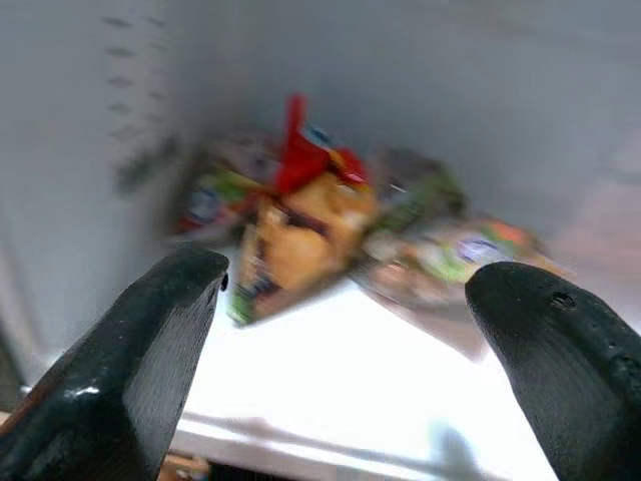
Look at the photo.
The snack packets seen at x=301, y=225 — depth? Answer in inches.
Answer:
8 in
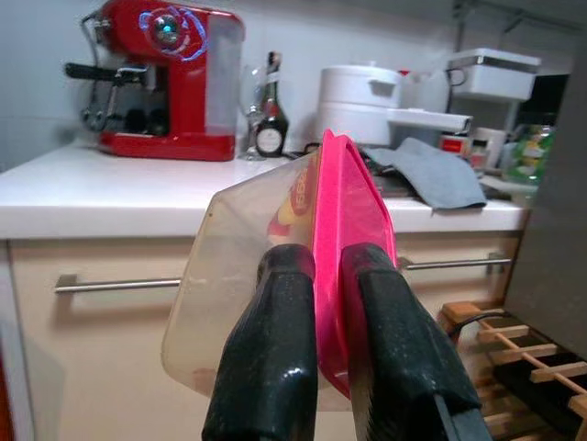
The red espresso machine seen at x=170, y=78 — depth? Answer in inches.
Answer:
26 in
